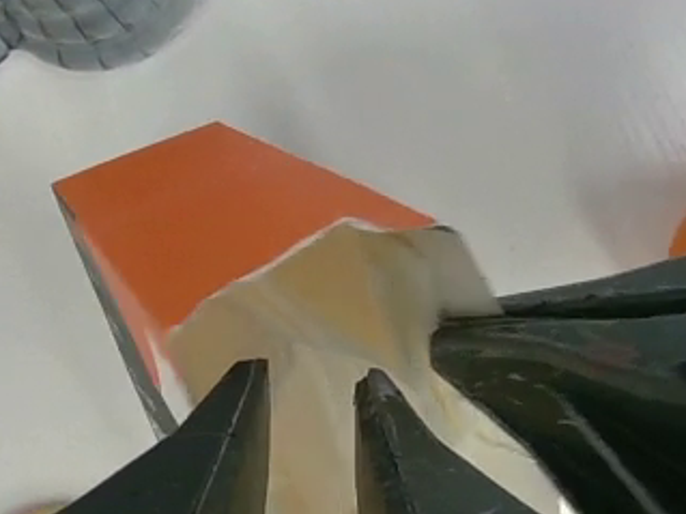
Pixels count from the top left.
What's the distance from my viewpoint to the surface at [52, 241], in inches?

15.3 inches, roughly.

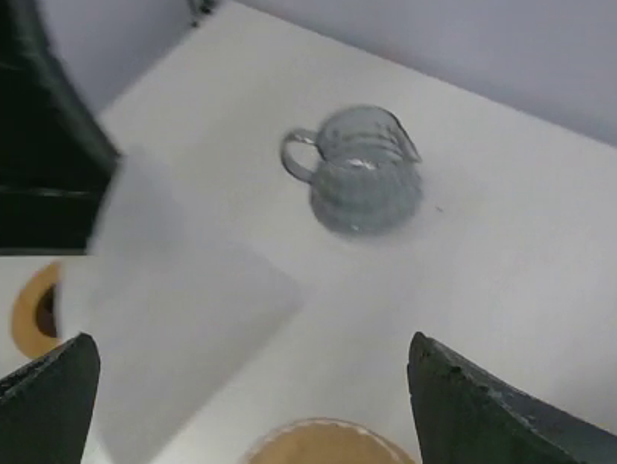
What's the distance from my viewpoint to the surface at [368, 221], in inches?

22.0 inches, roughly.

